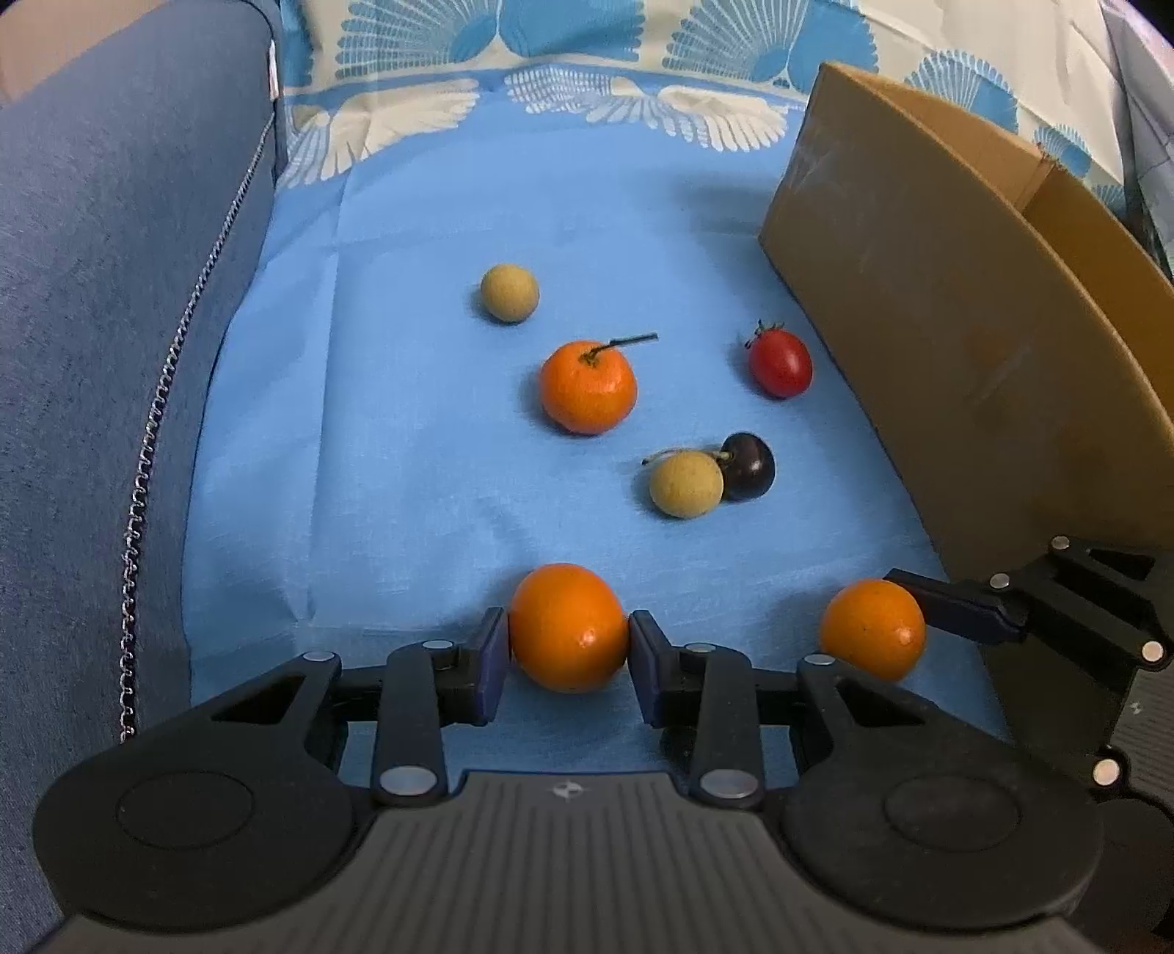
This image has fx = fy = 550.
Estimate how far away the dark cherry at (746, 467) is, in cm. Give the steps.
Physical size ≈ 2.7 cm
Edges: (740, 432), (752, 499)
Apparent size = √((752 − 740)² + (499 − 432)²) = 68 px
Depth = focal length × physical size / apparent size = 550 × 2.7 / 68 = 21.8 cm
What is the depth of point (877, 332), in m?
0.236
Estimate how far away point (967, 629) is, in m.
0.143
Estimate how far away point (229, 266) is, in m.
0.243
